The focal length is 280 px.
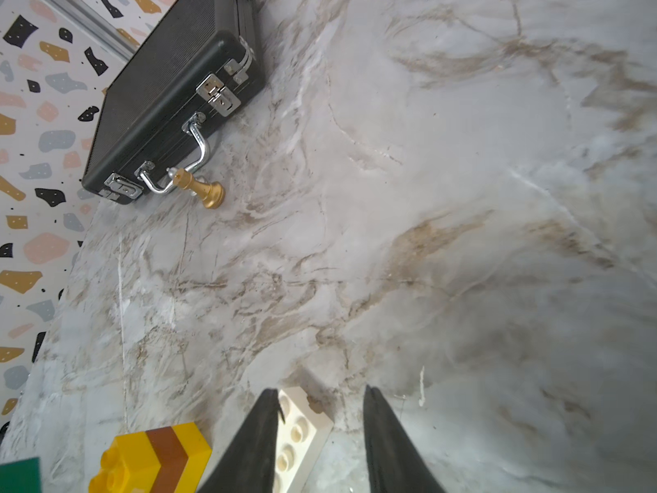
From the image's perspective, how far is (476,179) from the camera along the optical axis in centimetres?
16.2

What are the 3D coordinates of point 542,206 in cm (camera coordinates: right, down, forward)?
(10.7, -1.9, 14.1)

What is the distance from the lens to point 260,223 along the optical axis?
9.82 inches

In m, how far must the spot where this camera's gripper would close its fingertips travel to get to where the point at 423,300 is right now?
0.086

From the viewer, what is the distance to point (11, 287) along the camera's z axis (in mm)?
481

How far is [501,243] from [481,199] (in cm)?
2.6

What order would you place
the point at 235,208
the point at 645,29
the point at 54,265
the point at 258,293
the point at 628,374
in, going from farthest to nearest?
the point at 54,265, the point at 235,208, the point at 258,293, the point at 645,29, the point at 628,374

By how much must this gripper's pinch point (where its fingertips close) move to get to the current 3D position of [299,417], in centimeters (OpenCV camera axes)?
(-1.5, 4.0, 6.0)

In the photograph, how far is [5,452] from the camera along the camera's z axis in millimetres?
409

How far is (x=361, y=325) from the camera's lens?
0.172 meters

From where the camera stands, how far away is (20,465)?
135mm

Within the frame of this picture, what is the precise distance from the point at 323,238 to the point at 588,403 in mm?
157

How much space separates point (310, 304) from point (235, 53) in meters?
0.246

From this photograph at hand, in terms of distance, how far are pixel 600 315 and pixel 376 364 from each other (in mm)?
103

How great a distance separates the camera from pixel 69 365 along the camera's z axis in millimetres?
378

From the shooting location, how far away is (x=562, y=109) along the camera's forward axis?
0.149 meters

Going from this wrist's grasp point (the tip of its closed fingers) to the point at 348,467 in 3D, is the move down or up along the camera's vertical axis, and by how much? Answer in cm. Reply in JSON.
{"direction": "down", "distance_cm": 6.4}

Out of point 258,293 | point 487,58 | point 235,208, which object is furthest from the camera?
point 235,208

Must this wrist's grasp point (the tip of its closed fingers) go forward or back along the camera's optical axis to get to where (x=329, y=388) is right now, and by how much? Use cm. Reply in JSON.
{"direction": "forward", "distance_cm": 7.6}

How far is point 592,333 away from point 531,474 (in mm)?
60

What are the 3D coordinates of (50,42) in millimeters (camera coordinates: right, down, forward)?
(-518, -354, 497)

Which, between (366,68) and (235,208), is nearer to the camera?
(366,68)

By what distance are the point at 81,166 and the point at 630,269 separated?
77.7 centimetres

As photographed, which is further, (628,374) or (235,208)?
(235,208)

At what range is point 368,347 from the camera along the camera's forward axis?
0.546 feet

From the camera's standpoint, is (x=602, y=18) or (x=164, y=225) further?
(x=164, y=225)

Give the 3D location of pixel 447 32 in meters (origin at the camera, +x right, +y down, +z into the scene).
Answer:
(0.086, -0.145, 0.202)
